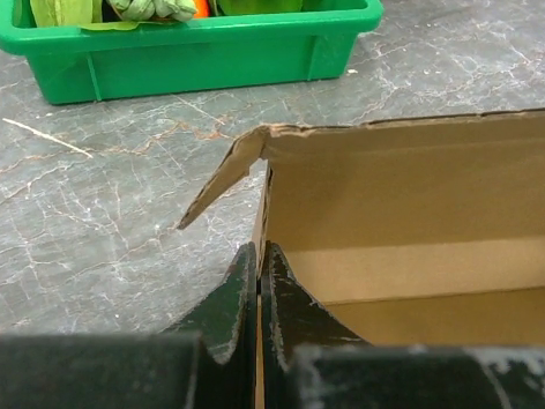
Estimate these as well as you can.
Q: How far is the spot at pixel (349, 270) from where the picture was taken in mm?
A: 221
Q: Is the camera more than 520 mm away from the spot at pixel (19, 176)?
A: no
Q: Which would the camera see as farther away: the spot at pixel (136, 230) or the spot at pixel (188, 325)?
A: spot at pixel (136, 230)
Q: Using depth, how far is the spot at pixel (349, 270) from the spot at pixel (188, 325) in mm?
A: 147
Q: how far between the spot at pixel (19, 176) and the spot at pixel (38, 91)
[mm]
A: 78
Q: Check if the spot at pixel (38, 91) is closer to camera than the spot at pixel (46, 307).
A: no
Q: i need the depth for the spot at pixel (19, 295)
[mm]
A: 223
